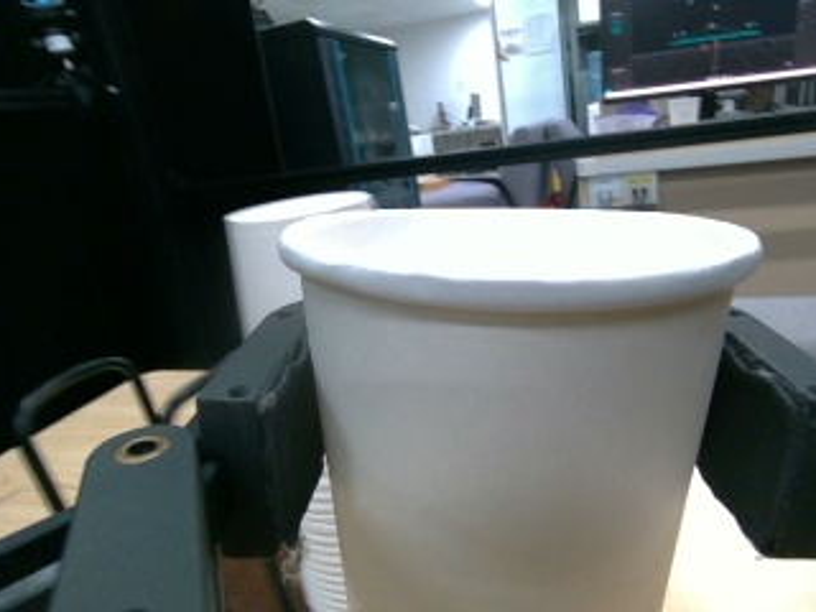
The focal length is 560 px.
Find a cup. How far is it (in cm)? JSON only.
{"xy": [516, 325], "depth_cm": 5.7}
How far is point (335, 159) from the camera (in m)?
1.41
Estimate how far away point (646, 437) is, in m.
0.07
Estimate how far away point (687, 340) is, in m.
0.06
